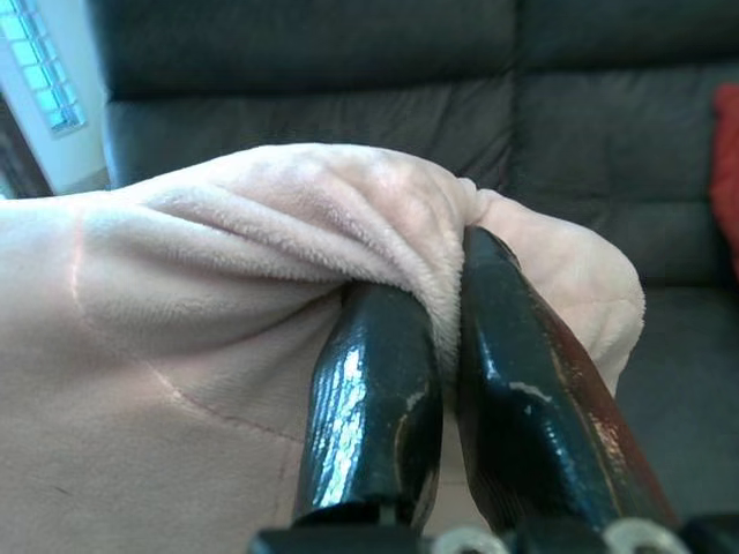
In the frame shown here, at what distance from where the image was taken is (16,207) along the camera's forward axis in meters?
0.10

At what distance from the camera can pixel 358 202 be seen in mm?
76

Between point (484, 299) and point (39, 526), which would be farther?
point (39, 526)

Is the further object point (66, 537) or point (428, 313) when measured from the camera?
point (66, 537)

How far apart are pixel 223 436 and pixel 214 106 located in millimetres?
760

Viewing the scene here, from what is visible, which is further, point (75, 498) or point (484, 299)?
point (75, 498)

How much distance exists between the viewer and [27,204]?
0.10m

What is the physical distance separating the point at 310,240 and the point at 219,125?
2.454ft

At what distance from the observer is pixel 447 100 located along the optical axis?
70.8 cm

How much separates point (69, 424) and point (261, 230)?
2.20 inches

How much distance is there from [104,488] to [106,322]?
0.117 ft

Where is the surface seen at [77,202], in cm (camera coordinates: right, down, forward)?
(-5.9, -1.3, 9.3)

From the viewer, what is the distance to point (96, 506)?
0.302ft

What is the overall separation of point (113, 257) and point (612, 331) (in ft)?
0.33

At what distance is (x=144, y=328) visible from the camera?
0.270ft

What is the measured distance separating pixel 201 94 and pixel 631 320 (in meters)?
0.79

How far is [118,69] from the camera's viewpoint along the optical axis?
2.490ft

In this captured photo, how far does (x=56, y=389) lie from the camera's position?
3.47 inches

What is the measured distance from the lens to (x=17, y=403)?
0.292 feet

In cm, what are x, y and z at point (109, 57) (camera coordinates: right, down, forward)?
(-42.3, -34.4, 75.6)

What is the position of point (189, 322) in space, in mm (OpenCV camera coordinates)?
(-31, 10, 81)
